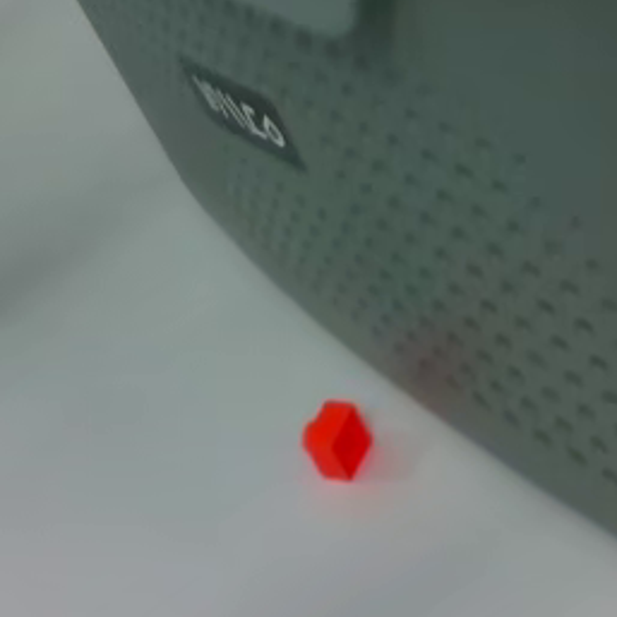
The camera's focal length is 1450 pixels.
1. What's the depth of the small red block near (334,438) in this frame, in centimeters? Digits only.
38.7
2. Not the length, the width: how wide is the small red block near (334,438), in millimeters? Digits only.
18
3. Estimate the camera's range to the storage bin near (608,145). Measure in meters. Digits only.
0.222
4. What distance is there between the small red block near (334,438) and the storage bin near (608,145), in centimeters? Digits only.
18.2
